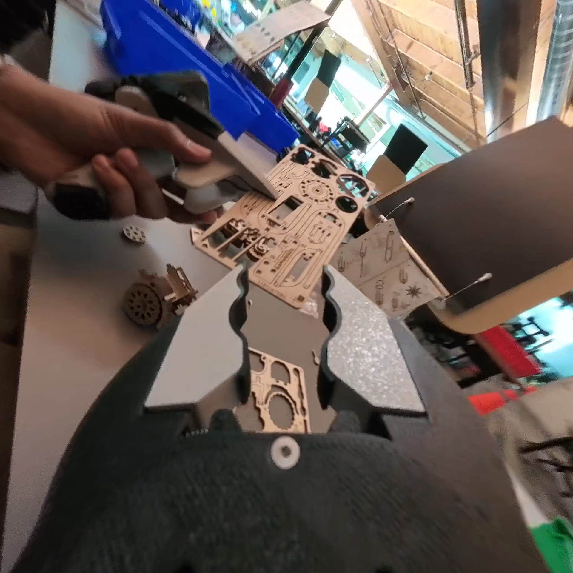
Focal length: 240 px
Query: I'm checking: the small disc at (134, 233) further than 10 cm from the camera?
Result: yep
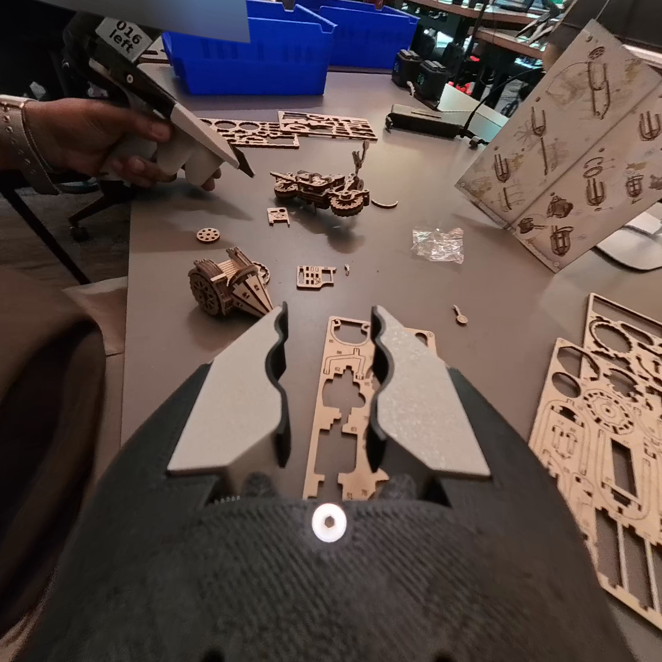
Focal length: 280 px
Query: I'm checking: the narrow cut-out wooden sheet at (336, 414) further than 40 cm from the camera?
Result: nope
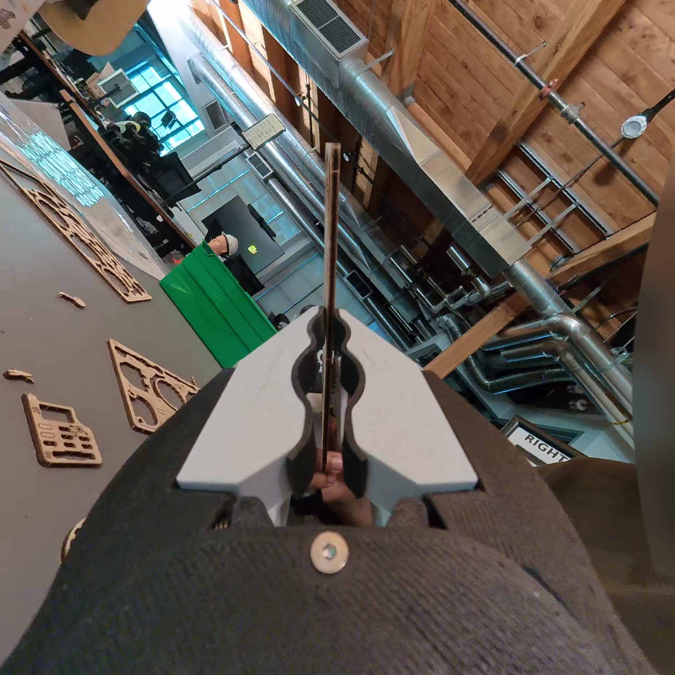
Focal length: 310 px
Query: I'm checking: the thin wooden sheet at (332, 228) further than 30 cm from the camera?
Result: nope
